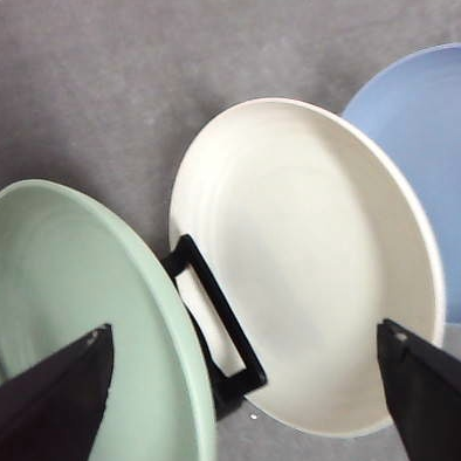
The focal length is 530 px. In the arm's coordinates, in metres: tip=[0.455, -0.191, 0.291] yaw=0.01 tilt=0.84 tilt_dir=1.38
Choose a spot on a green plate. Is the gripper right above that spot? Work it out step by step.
Green plate: at (59, 267)
Going straight down, the gripper lands at: (193, 418)
Offset right in the picture ≈ -0.069 m
Offset up in the picture ≈ 0.085 m
Picture right, in the arm's axes = (cos(yaw), sin(yaw)) = (cos(0.01), sin(0.01)) = (1.000, 0.010)
Picture up, in the arm's axes = (-sin(yaw), cos(yaw)) = (-0.010, 1.000)
Move = offset right × picture right + offset up × picture up = -0.069 × (1.000, 0.010) + 0.085 × (-0.010, 1.000) = (-0.070, 0.084) m
Goal = tip + move = (0.455, -0.191) + (-0.070, 0.084) = (0.385, -0.107) m
Distance to move = √((-0.070)² + 0.084²) = 0.109 m
Lined up (within 0.02 m)? 0.109 ≥ 0.02, so no
